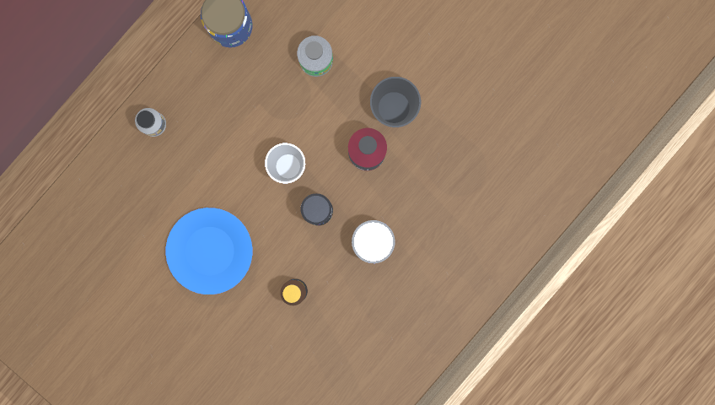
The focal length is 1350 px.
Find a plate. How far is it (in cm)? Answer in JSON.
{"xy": [208, 251], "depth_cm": 241.0}
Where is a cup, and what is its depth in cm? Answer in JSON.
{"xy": [285, 163], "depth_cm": 241.4}
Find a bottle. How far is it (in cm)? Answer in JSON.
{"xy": [150, 122], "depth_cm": 232.3}
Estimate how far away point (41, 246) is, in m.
2.414
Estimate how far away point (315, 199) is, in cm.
228.2
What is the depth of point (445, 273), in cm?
241.3
